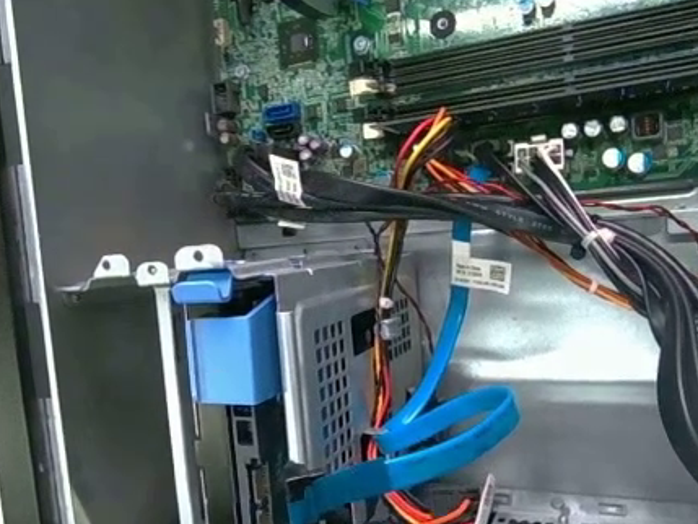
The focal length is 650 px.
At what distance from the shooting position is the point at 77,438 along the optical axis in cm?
21.1

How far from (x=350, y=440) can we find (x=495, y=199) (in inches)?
4.03

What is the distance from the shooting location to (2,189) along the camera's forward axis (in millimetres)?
198

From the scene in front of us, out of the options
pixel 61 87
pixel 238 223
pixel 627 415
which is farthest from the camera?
pixel 238 223

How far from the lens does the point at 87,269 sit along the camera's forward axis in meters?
0.231

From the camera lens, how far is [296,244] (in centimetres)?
34.4

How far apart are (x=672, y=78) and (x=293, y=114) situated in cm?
16.3

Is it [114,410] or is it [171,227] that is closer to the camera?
[114,410]

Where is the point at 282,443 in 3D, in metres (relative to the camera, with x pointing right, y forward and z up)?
(-0.021, 0.199, -0.057)

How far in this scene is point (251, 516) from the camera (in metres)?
0.194

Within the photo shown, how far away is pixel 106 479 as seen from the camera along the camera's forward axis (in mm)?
229

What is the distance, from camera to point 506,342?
0.312m

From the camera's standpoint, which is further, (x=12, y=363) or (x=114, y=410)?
(x=114, y=410)

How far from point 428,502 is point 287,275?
0.515ft

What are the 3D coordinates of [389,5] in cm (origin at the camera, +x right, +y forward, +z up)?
(1.8, 30.7, 11.8)

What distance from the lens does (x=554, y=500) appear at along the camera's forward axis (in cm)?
30.7

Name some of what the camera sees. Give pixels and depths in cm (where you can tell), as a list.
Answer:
- thin flat bright-blue cable (441, 425)
- bright blue plastic caddy (231, 342): 18.7 cm

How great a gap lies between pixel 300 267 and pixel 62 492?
0.109 meters
